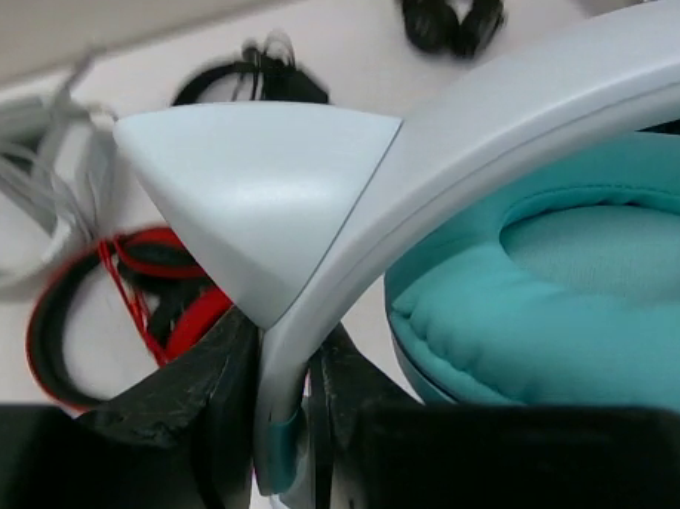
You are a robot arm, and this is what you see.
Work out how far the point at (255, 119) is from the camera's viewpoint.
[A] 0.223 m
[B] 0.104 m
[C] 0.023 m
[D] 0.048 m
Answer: B
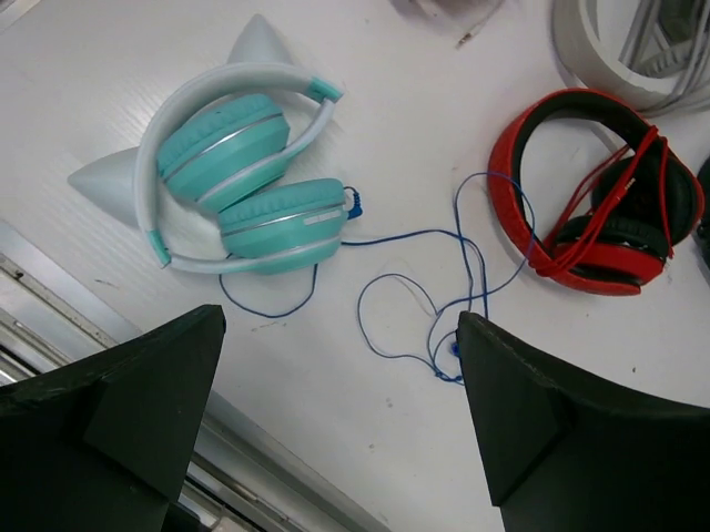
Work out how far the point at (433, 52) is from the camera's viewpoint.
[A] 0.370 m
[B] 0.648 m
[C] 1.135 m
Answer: A
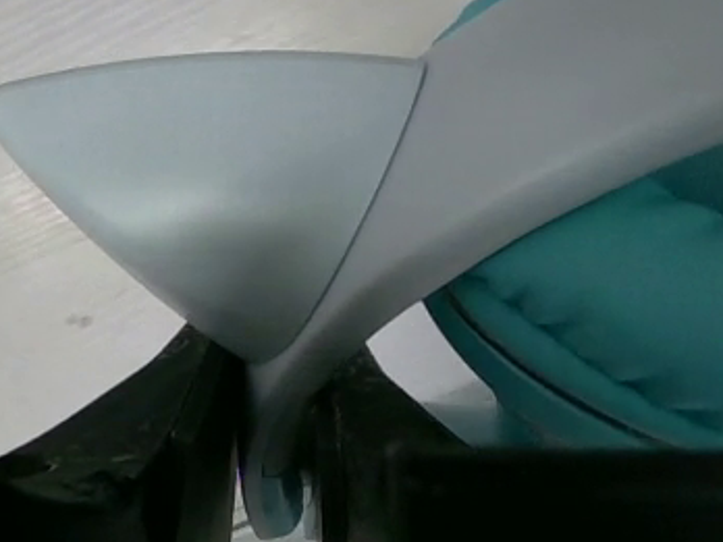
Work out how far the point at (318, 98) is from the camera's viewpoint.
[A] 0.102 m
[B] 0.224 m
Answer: A
